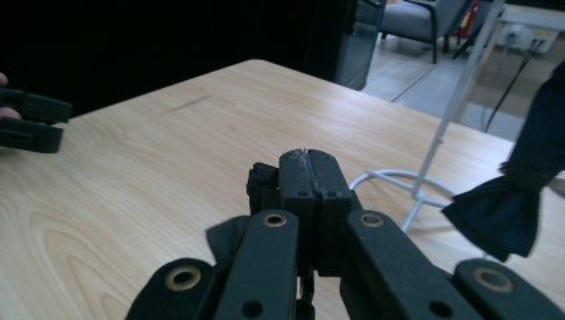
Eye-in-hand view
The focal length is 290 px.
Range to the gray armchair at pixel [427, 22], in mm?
2638mm
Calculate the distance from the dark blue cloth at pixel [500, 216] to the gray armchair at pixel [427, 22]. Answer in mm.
3031mm
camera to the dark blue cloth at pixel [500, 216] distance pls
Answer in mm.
176mm
